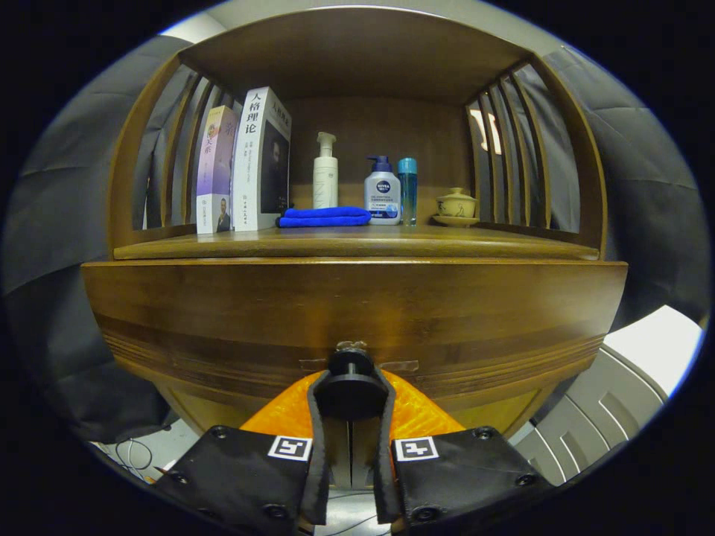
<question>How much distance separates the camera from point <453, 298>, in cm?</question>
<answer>14.1</answer>
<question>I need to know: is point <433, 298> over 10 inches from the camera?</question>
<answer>no</answer>
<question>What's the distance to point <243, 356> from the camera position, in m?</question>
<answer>0.149</answer>
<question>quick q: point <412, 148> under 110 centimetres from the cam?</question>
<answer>yes</answer>
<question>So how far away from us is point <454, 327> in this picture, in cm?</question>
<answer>14.6</answer>
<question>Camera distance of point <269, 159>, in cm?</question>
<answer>33.0</answer>
